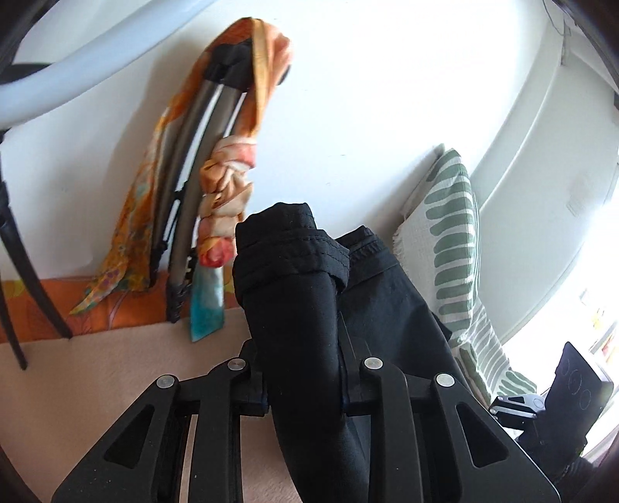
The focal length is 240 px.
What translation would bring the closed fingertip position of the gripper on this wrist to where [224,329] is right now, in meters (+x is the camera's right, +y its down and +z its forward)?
(-0.103, 0.057, 0.148)

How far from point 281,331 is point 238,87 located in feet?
0.489

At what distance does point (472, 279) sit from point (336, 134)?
0.494 m

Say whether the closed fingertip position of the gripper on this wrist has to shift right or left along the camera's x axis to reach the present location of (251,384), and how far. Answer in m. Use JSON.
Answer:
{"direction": "left", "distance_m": 0.019}

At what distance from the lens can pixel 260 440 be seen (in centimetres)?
19.3

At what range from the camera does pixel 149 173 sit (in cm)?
16.5

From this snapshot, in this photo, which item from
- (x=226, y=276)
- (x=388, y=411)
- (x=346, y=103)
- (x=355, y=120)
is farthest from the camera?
(x=226, y=276)

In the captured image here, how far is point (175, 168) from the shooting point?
17.9 cm

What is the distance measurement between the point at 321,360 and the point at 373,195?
46.0cm

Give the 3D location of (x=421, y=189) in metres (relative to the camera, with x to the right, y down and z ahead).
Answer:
(0.317, -0.185, 0.574)

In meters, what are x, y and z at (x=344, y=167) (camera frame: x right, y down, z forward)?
(0.064, -0.147, 0.364)

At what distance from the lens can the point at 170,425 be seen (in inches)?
1.95

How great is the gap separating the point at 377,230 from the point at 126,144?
59.9 cm

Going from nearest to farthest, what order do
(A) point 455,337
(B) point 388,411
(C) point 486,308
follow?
(B) point 388,411 < (A) point 455,337 < (C) point 486,308

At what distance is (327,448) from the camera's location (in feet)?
0.226

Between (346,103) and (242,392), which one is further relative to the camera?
(346,103)

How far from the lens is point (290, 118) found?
24.1 centimetres

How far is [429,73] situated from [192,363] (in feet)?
1.838

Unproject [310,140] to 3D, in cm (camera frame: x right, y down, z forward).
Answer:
(0.7, -15.3, 28.4)

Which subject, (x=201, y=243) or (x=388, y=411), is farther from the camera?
(x=201, y=243)

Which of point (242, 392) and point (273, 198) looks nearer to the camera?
point (242, 392)

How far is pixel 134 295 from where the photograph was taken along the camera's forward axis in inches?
9.47

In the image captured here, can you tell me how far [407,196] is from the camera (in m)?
0.589

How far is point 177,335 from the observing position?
0.237m

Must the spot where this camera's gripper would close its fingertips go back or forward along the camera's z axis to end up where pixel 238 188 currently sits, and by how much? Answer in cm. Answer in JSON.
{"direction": "forward", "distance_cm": 3.2}

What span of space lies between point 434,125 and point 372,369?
1.787 ft

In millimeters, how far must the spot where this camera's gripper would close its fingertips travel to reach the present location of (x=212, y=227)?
103
